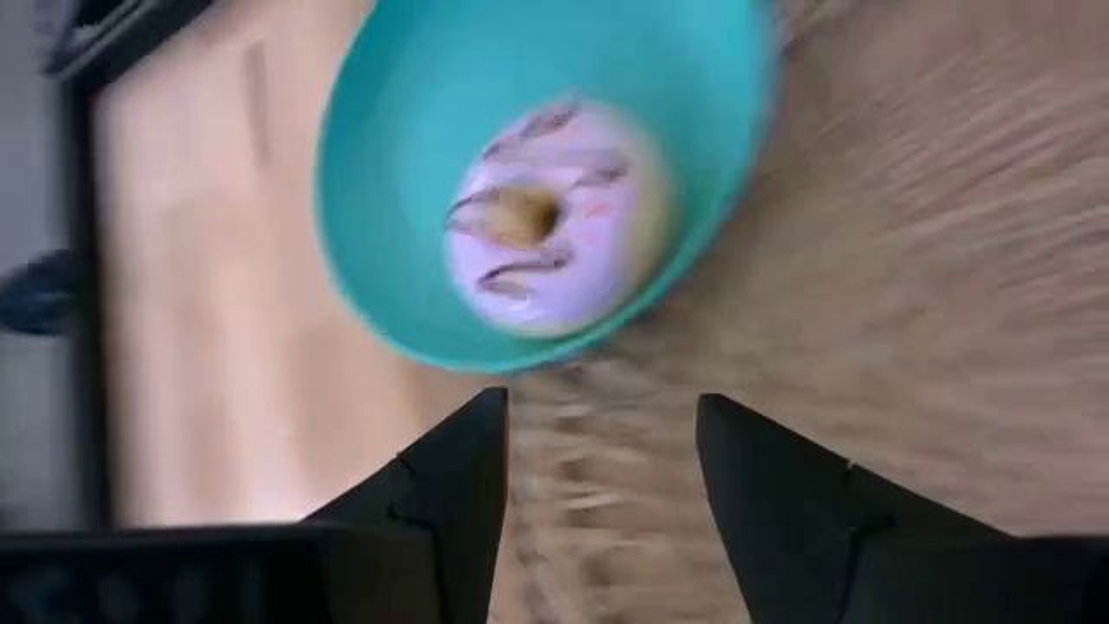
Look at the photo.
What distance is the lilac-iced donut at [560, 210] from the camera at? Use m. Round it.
0.18 m.
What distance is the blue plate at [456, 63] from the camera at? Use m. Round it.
0.25 m.
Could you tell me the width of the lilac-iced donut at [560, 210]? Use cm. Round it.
8 cm.
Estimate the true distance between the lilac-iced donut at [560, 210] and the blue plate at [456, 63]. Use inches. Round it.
5 in.
